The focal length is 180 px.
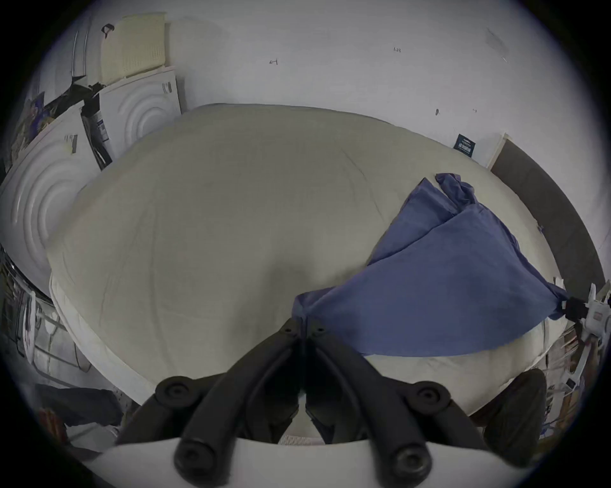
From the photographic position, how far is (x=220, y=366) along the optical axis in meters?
0.13

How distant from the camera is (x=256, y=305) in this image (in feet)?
0.56

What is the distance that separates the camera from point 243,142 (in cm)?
39.5

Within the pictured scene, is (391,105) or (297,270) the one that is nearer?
(297,270)

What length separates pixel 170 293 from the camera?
16.4cm

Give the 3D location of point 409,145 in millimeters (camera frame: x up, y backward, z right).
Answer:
(390, -562, 407)

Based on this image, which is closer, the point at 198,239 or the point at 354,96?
the point at 198,239

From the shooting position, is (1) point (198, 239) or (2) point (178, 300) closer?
(2) point (178, 300)

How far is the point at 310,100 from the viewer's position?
31.64 inches

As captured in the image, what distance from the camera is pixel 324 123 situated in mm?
563

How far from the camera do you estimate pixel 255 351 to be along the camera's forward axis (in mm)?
72

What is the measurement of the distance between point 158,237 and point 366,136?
2.068 ft

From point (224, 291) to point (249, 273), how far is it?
0.113ft

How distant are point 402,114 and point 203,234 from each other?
116.7 centimetres

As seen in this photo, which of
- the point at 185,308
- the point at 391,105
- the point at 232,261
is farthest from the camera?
the point at 391,105

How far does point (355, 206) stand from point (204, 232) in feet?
0.74

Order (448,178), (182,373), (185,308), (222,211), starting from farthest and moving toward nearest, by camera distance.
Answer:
(448,178) > (222,211) > (185,308) > (182,373)

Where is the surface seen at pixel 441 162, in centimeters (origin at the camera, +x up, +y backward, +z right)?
(31.8, -51.8, 52.1)

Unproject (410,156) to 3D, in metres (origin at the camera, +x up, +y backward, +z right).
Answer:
(0.281, -0.468, 0.331)

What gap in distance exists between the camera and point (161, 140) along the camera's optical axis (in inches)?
17.15

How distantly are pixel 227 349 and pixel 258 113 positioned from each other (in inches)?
32.14

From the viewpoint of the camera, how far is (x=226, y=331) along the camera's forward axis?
0.497 ft

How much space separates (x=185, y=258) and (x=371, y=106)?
44.16 inches
